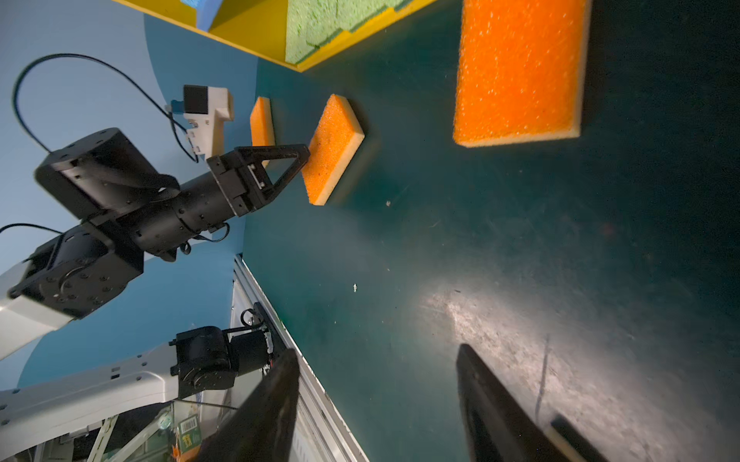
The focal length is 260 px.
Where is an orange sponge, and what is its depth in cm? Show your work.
Position in the image: (525, 39)
Edge pixels: (458, 68), (583, 77)
Size in pixels = sqrt((583 - 458)**2 + (77 - 68)**2) = 125 px
Real size ~ 7.3 cm
Depth = focal length * real size / size in pixels = 260 * 7.3 / 125 = 15.2 cm
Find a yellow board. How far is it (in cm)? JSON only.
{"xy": [248, 26], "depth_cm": 35.4}
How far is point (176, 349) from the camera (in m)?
0.39
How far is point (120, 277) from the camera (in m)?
0.26
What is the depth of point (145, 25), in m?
0.51
